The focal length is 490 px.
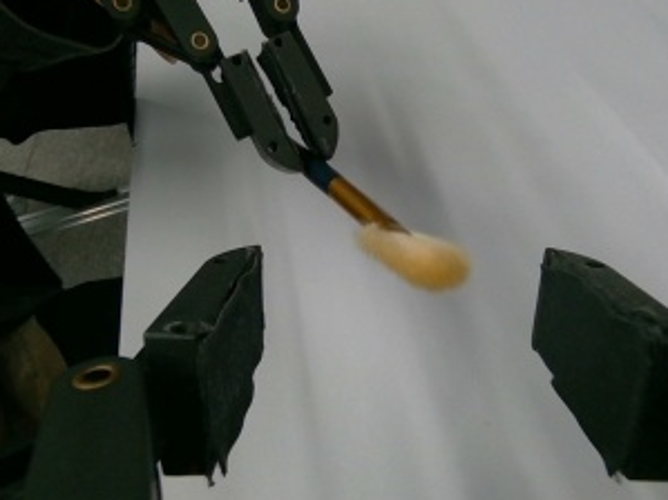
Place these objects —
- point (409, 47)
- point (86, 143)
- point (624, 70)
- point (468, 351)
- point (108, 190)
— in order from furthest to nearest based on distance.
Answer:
point (86, 143)
point (108, 190)
point (409, 47)
point (624, 70)
point (468, 351)

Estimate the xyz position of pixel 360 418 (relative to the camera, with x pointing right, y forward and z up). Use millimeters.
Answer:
(11, 197, -68)

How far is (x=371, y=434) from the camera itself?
0.19 metres

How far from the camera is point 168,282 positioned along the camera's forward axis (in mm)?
263

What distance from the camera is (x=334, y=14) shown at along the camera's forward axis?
381 millimetres

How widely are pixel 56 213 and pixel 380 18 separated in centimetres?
118.8

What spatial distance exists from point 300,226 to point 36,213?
4.204 ft

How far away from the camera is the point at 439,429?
18.7cm

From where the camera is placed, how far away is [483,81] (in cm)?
29.7

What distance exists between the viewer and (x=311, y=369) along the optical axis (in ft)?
0.70

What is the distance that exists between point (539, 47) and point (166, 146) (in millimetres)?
253

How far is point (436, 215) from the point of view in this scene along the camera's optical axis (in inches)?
9.71

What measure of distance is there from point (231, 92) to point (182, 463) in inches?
4.31

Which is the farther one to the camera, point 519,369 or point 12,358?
point 12,358

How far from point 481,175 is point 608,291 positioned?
18.8 centimetres

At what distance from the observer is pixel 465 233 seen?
23.6 cm

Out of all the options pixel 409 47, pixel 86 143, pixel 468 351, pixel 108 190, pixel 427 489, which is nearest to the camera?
pixel 427 489

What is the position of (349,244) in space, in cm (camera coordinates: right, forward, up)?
(0.8, 24.9, 0.3)

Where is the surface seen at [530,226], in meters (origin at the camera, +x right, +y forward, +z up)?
(0.094, 0.229, 0.011)

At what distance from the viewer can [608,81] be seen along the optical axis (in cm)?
27.2

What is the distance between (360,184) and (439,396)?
126 mm

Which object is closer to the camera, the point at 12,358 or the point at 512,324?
the point at 512,324

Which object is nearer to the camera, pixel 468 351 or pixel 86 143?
pixel 468 351
